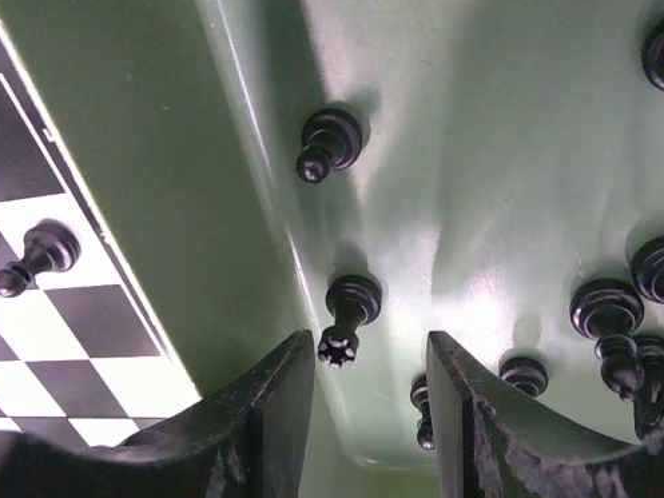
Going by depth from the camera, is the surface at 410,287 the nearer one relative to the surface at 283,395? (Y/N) N
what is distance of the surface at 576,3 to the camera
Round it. Approx. 11 centimetres
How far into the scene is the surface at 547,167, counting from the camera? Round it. Approx. 13 centimetres
